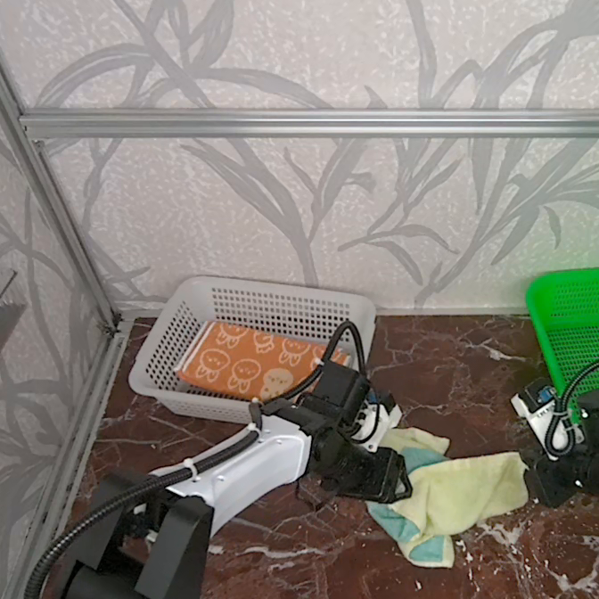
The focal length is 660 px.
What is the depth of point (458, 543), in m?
0.95
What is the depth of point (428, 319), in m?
1.24
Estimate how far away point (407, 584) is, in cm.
91.2
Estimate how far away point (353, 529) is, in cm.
96.1
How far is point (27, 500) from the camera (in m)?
1.02
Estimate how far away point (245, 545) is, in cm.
94.7
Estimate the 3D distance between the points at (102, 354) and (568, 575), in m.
0.92
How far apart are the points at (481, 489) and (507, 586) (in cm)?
13.6
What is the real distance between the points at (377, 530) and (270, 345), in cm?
38.5
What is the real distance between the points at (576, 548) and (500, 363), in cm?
35.7
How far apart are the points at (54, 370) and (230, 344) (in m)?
0.29
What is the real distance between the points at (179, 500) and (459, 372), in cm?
71.2
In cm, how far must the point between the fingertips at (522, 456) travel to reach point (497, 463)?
3.7
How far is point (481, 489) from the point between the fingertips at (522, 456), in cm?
7.7
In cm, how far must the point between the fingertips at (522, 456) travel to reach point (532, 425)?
10.7
